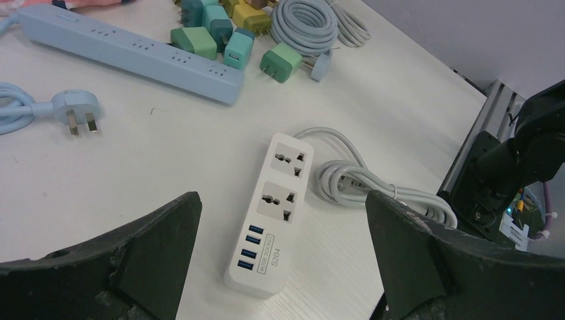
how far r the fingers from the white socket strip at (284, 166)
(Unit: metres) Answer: 0.142
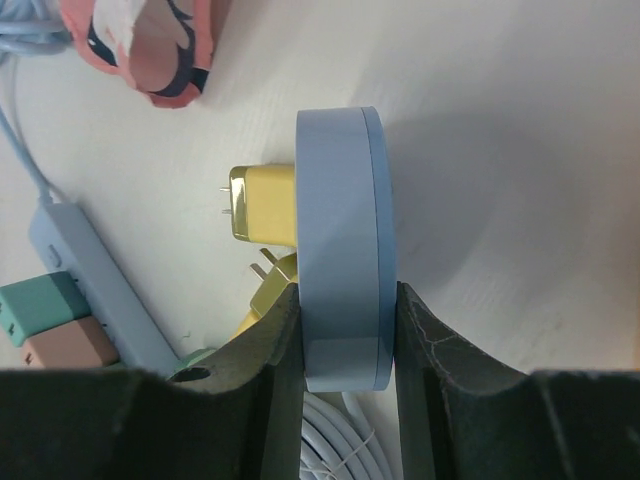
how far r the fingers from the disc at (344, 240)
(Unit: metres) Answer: 0.034
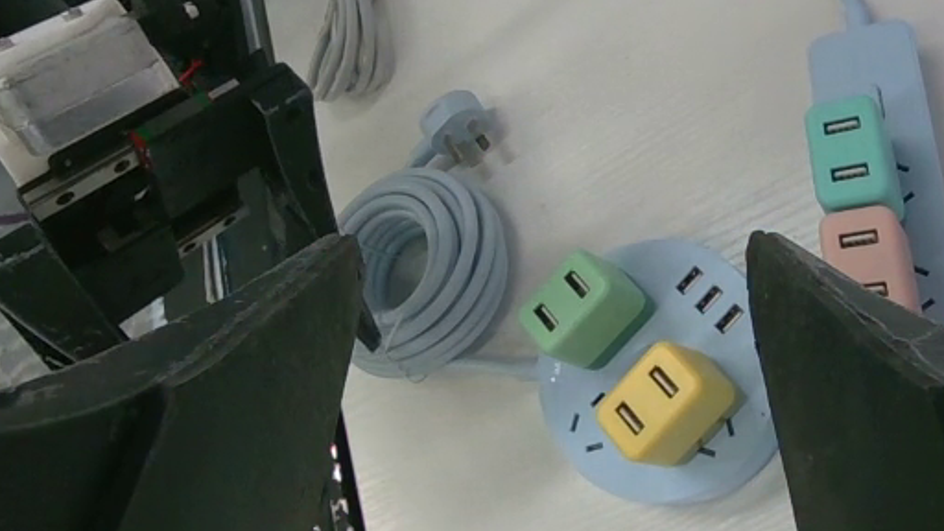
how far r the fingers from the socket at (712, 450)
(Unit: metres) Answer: 0.193
